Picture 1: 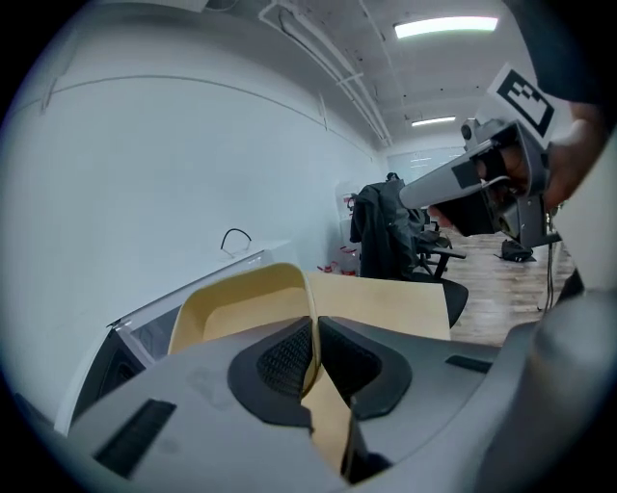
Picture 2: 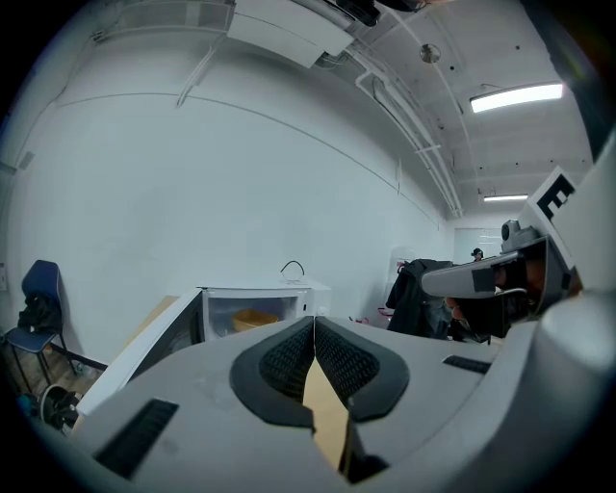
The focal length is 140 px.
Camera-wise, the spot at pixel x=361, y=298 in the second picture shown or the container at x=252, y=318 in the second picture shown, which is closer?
the container at x=252, y=318 in the second picture shown
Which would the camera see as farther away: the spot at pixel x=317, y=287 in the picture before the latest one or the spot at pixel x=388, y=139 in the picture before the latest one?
the spot at pixel x=388, y=139 in the picture before the latest one
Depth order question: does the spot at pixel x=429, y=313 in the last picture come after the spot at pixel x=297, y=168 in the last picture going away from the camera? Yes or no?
no
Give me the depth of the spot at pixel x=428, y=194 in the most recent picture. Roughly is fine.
2.5 m
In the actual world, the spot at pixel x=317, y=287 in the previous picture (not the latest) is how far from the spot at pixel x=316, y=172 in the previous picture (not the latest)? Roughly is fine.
1.3 m
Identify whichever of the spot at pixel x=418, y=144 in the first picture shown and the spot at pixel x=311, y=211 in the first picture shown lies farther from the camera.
the spot at pixel x=418, y=144 in the first picture shown
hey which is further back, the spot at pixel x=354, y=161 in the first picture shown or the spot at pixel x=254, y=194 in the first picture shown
the spot at pixel x=354, y=161 in the first picture shown
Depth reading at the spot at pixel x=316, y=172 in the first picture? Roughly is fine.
1.4 m
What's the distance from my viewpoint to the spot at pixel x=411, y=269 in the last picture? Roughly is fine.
0.8 m
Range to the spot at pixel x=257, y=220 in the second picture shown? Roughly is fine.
0.9 m
